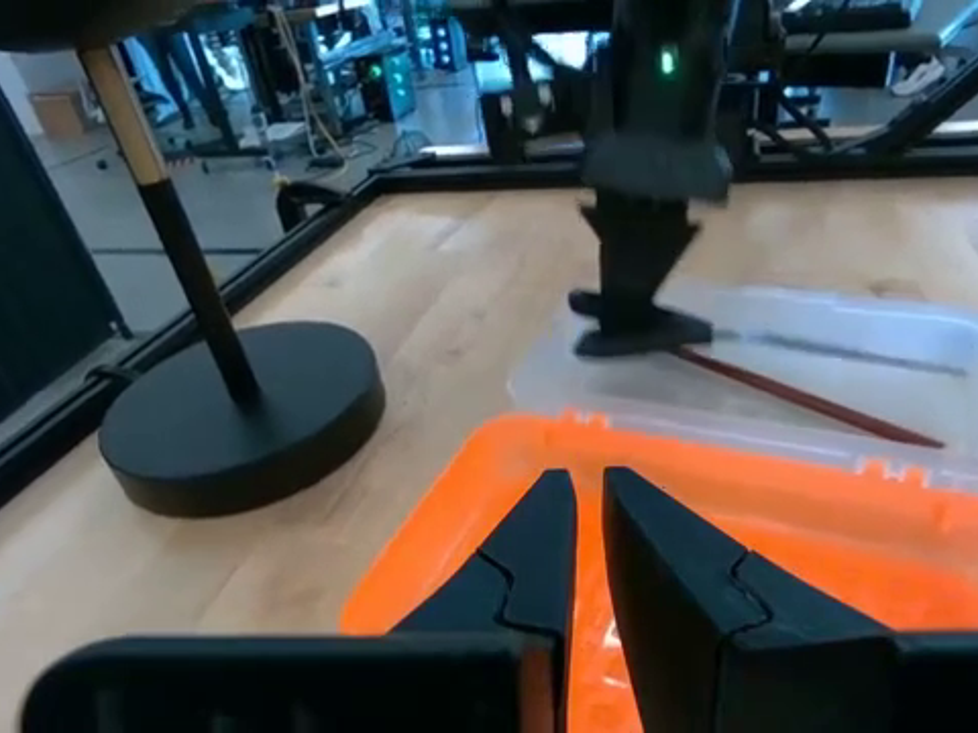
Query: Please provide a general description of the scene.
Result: A light wooden tabletop with a black frame holds an open container with an orange section and a translucent section, beside a round black base supporting an upright post. A second dark robotic arm reaches down towards the translucent section, near a slender reddish-brown object. Equipment and cables are visible in the room behind the table.
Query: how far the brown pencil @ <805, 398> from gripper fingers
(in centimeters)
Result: approximately 26.8 cm
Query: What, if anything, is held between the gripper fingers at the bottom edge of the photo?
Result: The gripper fingers at the bottom edge hold nothing visible.
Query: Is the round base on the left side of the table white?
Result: No, the round base on the left side of the table is black.
